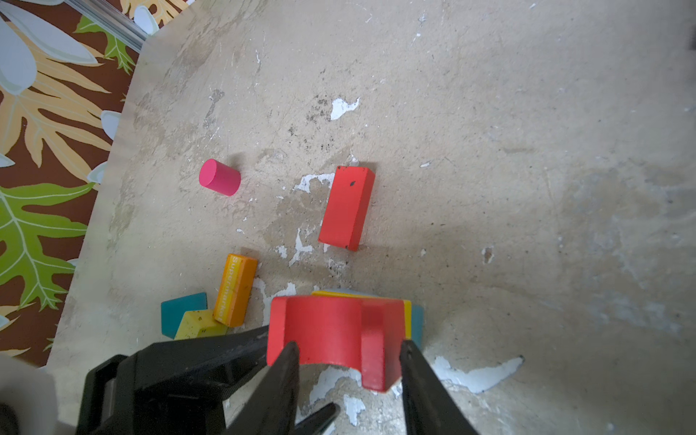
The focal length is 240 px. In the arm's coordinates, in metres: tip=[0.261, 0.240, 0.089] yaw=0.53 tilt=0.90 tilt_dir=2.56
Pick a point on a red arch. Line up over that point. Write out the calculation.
Red arch: at (331, 331)
Going straight down, the gripper lands at: (404, 332)
Error right in the image ~ -0.018 m
Error up in the image ~ 0.006 m
Image right, in the arm's axes = (cos(yaw), sin(yaw)) = (cos(0.53), sin(0.53)) = (0.863, 0.506)
Image up, in the arm's axes = (-sin(yaw), cos(yaw)) = (-0.506, 0.863)
Move = error right * image right + error up * image up = -0.018 * (0.863, 0.506) + 0.006 * (-0.506, 0.863) = (-0.019, -0.004) m
Goal = tip + move = (0.261, 0.240) + (-0.019, -0.004) = (0.242, 0.236) m
Distance to move = sqrt((-0.019)**2 + (-0.004)**2) = 0.019 m
Lined up before moving (within 0.02 m)? 0.019 < 0.02, so yes
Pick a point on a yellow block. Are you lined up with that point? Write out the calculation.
Yellow block: at (198, 325)
Going straight down, the gripper lands at: (404, 332)
Error right in the image ~ -0.175 m
Error up in the image ~ 0.000 m
Image right, in the arm's axes = (cos(yaw), sin(yaw)) = (cos(0.53), sin(0.53)) = (0.863, 0.506)
Image up, in the arm's axes = (-sin(yaw), cos(yaw)) = (-0.506, 0.863)
Move = error right * image right + error up * image up = -0.175 * (0.863, 0.506) + 0.000 * (-0.506, 0.863) = (-0.151, -0.089) m
Goal = tip + move = (0.261, 0.240) + (-0.151, -0.089) = (0.110, 0.151) m
Distance to move = sqrt((-0.151)**2 + (-0.089)**2) = 0.175 m
Lined up (within 0.02 m)? 0.175 >= 0.02, so no
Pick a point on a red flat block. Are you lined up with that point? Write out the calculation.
Red flat block: at (346, 207)
Going straight down, the gripper lands at: (404, 332)
Error right in the image ~ -0.032 m
Error up in the image ~ 0.081 m
Image right, in the arm's axes = (cos(yaw), sin(yaw)) = (cos(0.53), sin(0.53)) = (0.863, 0.506)
Image up, in the arm's axes = (-sin(yaw), cos(yaw)) = (-0.506, 0.863)
Move = error right * image right + error up * image up = -0.032 * (0.863, 0.506) + 0.081 * (-0.506, 0.863) = (-0.069, 0.054) m
Goal = tip + move = (0.261, 0.240) + (-0.069, 0.054) = (0.192, 0.294) m
Distance to move = sqrt((-0.069)**2 + 0.054**2) = 0.088 m
Lined up (within 0.02 m)? 0.088 >= 0.02, so no
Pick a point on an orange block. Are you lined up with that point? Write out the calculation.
Orange block: at (235, 290)
Going straight down, the gripper lands at: (404, 332)
Error right in the image ~ -0.150 m
Error up in the image ~ 0.027 m
Image right, in the arm's axes = (cos(yaw), sin(yaw)) = (cos(0.53), sin(0.53)) = (0.863, 0.506)
Image up, in the arm's axes = (-sin(yaw), cos(yaw)) = (-0.506, 0.863)
Move = error right * image right + error up * image up = -0.150 * (0.863, 0.506) + 0.027 * (-0.506, 0.863) = (-0.143, -0.053) m
Goal = tip + move = (0.261, 0.240) + (-0.143, -0.053) = (0.118, 0.187) m
Distance to move = sqrt((-0.143)**2 + (-0.053)**2) = 0.153 m
Lined up (within 0.02 m)? 0.153 >= 0.02, so no
